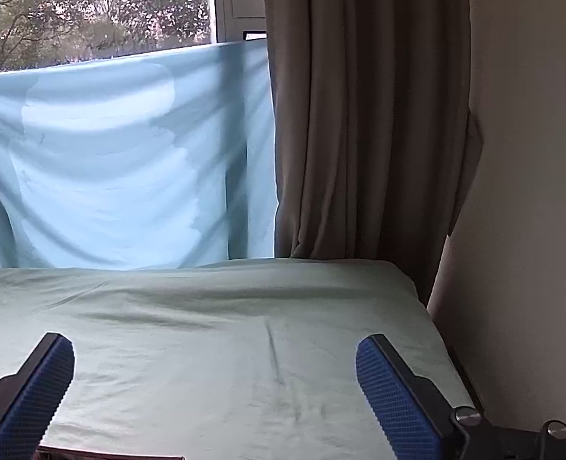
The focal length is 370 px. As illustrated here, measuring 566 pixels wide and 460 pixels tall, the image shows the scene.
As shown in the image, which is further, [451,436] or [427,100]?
[427,100]

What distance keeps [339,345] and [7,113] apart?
1217 mm

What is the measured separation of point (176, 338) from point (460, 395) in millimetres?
656

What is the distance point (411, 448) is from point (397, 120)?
1.001 metres

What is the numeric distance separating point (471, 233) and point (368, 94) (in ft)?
1.570

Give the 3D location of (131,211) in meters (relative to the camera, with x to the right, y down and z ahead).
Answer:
(-0.498, -0.063, 1.144)

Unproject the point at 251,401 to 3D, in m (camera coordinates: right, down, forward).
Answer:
(-0.052, 0.332, 0.662)

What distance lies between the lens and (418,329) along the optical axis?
0.844 m

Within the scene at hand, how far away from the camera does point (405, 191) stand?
1.060m

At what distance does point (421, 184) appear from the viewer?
3.404 ft

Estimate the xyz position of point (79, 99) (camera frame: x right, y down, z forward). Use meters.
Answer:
(-0.604, -0.410, 0.951)

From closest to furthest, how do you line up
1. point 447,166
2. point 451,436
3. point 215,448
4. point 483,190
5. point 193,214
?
point 451,436
point 215,448
point 483,190
point 447,166
point 193,214

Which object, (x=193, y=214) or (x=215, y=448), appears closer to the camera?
(x=215, y=448)

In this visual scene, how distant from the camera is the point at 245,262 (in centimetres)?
101.0

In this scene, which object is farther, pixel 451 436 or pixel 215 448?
pixel 215 448

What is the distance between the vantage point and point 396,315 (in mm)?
883

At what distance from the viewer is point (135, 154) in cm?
105.8

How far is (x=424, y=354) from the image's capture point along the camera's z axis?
30.39 inches

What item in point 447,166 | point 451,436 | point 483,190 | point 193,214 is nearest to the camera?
point 451,436

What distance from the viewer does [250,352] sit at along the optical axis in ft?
2.548

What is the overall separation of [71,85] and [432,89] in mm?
1055

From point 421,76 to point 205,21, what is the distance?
0.642m

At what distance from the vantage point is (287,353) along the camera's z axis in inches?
30.61
